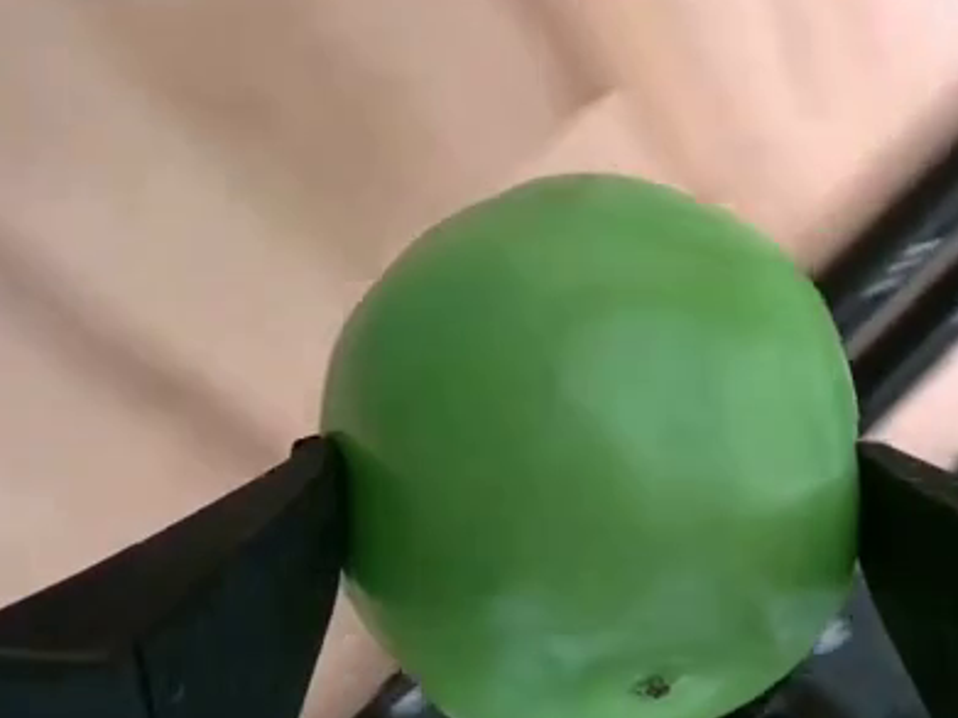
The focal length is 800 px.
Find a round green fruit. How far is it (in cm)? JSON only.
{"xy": [589, 454], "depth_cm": 8.6}
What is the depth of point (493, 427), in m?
0.088
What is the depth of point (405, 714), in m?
0.271
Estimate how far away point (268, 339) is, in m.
0.207
